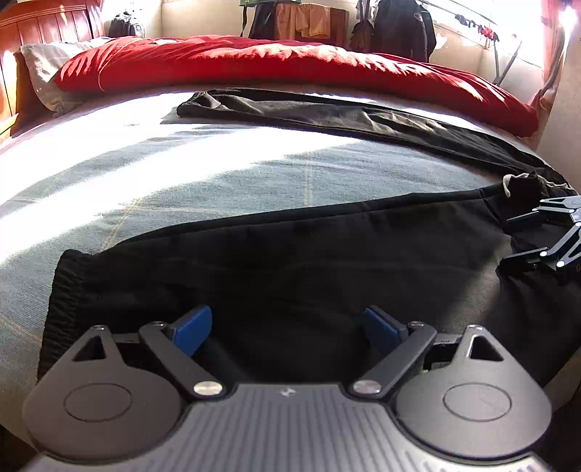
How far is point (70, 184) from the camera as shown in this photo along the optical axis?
0.792 ft

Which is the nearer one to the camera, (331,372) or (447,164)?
(331,372)

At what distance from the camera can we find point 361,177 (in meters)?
0.28

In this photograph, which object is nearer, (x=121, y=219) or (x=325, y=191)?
(x=121, y=219)

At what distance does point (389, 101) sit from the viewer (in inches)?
22.89

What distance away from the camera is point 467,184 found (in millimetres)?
295

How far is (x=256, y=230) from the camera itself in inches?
7.25

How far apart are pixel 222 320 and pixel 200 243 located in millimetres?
55

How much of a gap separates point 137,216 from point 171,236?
0.07 meters

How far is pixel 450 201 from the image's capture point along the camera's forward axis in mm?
254

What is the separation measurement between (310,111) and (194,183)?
0.979 feet

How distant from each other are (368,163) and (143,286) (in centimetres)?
27.2

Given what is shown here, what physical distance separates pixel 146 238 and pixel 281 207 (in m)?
0.11

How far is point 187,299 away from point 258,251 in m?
0.06

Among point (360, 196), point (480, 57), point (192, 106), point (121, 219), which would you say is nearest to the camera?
point (121, 219)

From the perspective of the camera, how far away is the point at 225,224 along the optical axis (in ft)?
0.60

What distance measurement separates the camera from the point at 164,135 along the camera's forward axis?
0.34 m

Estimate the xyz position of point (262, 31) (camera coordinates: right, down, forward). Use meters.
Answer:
(-0.167, -1.390, 1.361)

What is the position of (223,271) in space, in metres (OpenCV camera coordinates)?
(-0.037, 0.016, 0.152)

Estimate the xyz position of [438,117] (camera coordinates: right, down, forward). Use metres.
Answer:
(0.382, -0.321, 0.552)

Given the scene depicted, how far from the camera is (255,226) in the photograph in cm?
18.6

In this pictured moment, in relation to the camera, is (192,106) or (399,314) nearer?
(399,314)

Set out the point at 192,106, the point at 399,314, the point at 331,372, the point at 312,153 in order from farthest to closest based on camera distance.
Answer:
the point at 192,106, the point at 312,153, the point at 399,314, the point at 331,372
